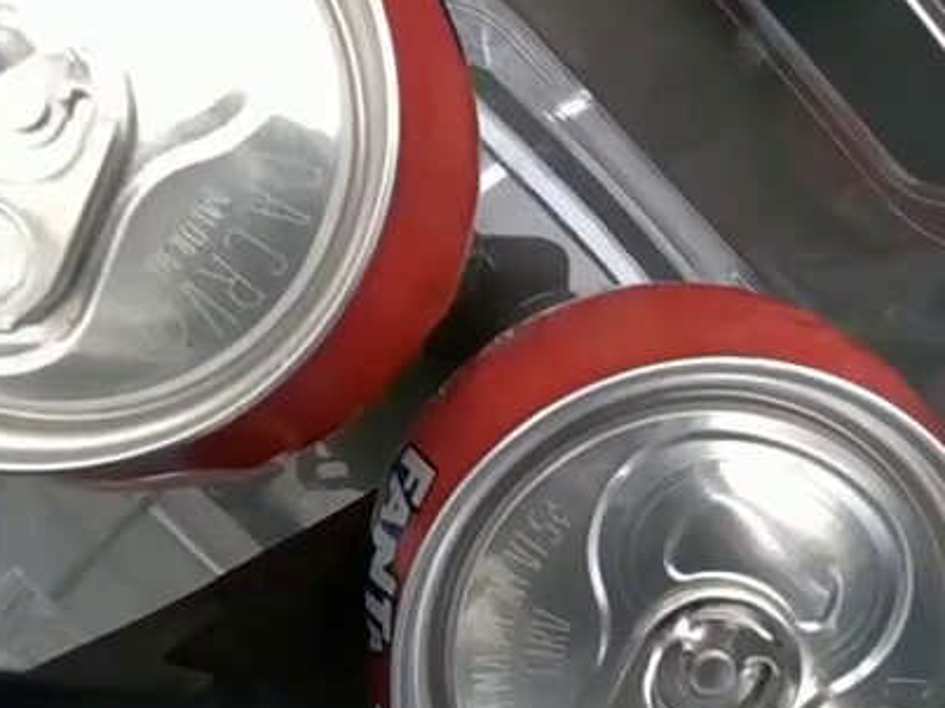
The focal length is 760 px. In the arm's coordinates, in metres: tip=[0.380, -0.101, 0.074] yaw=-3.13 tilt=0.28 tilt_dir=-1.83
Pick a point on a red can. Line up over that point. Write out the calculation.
Red can: pixel (699, 566)
Where the gripper would land: (645, 507)
Offset right in the image ≈ -0.003 m
Offset up in the image ≈ 0.006 m, ignoring height (the point only appears below the landing spot because of the viewpoint)
Image right, in the arm's axes = (cos(yaw), sin(yaw)) = (cos(-3.13), sin(-3.13)) = (-1.000, -0.012)
Image up, in the arm's axes = (-sin(yaw), cos(yaw)) = (0.012, -1.000)
Move = offset right * image right + offset up * image up = -0.003 * (-1.000, -0.012) + 0.006 * (0.012, -1.000) = (0.003, -0.006) m
New position = tip + move = (0.380, -0.101) + (0.003, -0.006) = (0.383, -0.107) m
Length of the move = sqrt(0.003^2 + (-0.006)^2) = 0.007 m
Already lined up (within 0.02 m)? 0.007 < 0.02, so yes
